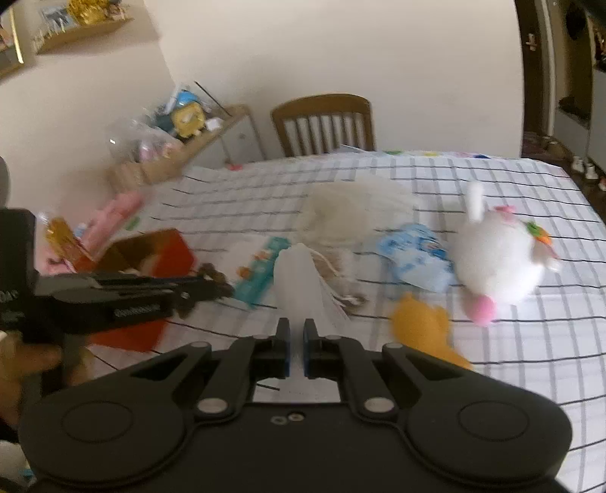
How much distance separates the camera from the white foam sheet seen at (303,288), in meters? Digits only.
0.163
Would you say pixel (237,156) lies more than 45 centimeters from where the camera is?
Yes.
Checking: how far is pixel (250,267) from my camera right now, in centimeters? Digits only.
35.2
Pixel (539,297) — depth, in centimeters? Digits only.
22.4
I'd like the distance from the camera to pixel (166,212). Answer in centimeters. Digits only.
59.4
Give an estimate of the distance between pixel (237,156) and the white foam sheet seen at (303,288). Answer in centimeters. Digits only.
107.1
